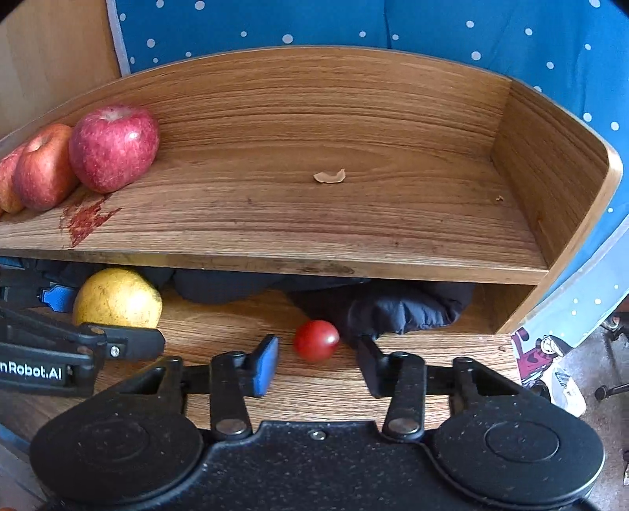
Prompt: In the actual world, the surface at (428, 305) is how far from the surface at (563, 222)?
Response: 3.4 in

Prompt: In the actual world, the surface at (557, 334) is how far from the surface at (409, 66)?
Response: 13.0 in

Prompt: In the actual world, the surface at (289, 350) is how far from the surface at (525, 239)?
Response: 5.8 in

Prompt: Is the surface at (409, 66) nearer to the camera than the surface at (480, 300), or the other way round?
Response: the surface at (409, 66)

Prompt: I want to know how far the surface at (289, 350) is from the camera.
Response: 6.6 in

